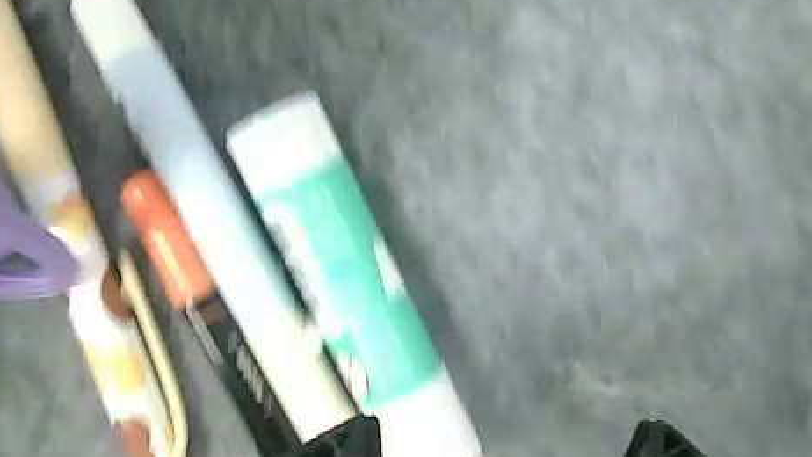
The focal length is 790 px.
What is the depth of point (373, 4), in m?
0.171
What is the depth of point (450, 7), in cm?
17.3
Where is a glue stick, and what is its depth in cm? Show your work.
Location: (285, 152)
Edge pixels: (315, 321), (402, 279)
Size in pixels = √((402 - 315)² + (321 - 279)²) = 97 px
True size ≈ 2.1 cm
Depth = focal length × true size / size in pixels = 790 × 2.1 / 97 = 17.1 cm
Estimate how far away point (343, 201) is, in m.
0.163
